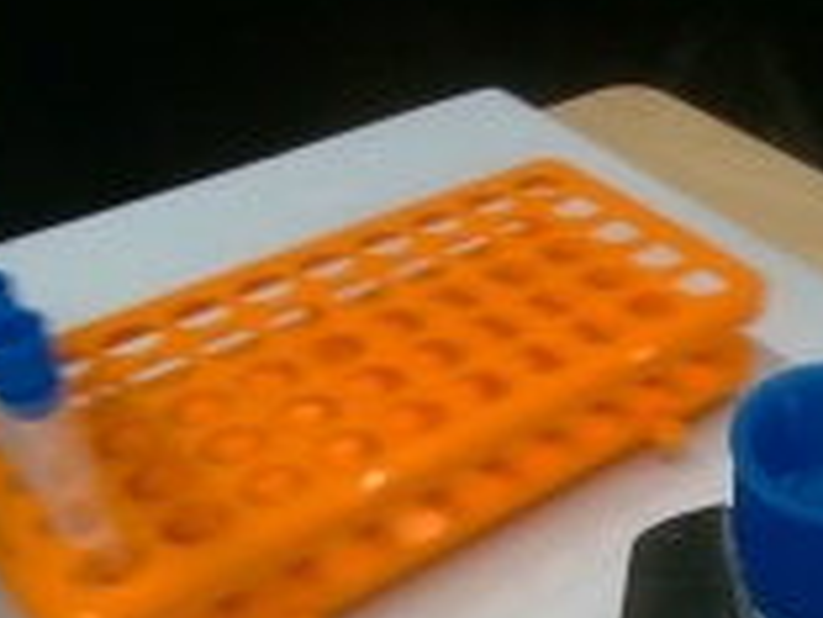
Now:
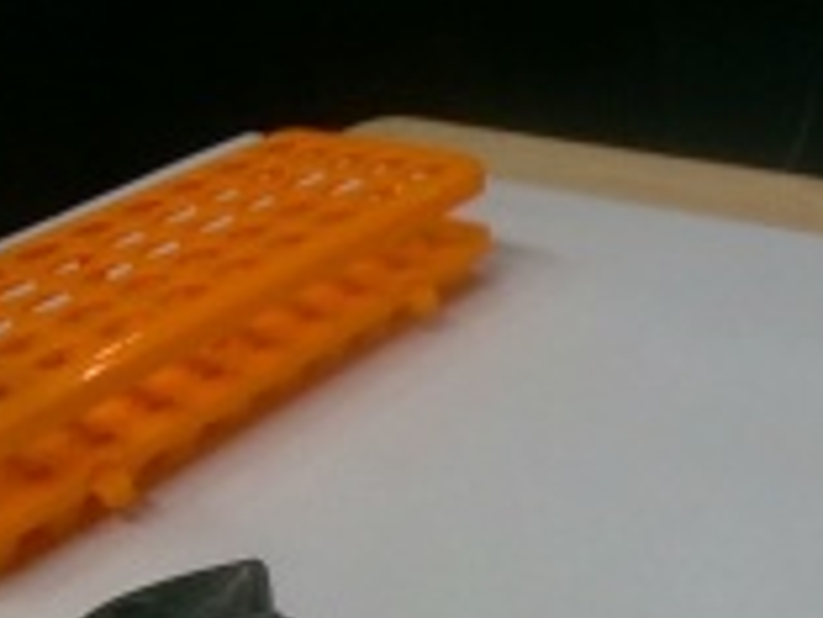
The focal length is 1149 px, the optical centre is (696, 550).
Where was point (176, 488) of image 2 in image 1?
out of view
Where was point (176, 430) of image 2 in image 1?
[379, 570]
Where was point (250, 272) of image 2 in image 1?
[497, 400]
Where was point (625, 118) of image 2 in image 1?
out of view
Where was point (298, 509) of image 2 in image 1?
out of view
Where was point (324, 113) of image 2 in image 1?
out of view
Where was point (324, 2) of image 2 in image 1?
out of view
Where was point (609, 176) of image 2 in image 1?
out of view
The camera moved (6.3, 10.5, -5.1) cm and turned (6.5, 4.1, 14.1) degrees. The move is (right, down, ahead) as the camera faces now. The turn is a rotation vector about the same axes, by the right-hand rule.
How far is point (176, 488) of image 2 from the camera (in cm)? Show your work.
Match in image 1: out of view, so can't triangulate
Depth ≈ 37.1 cm
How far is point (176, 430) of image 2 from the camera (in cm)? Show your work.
Match in image 1: (379, 570)
Lens distortion: small
Corrected for the turn = (379, 570) rotated by (-6.5, -4.1, -14.1) degrees = (316, 792)
Shift in y = 792 − 430 = 362 px
Pixels from centre = 792 − 550 = 242 px
Depth = (focal length × move down − pixels from centre × move ahead) / shift = (1149 × 10.5 − 242 × (-5.1)) / 362 = (12064.5 − (-1234.2)) / 362 = 13298.7 / 362 = 36.7 cm
